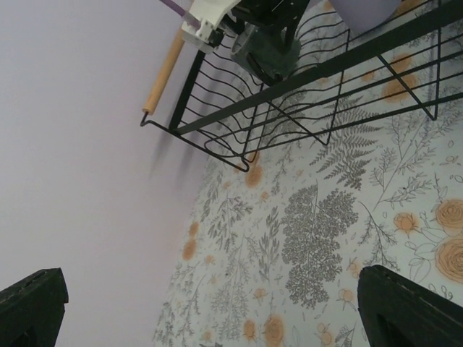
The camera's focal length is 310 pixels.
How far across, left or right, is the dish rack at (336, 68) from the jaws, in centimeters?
Right 10.3 cm
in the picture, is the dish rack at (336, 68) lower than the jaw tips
No
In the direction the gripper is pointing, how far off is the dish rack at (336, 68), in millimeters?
195 mm
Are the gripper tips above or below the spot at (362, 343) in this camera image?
Above
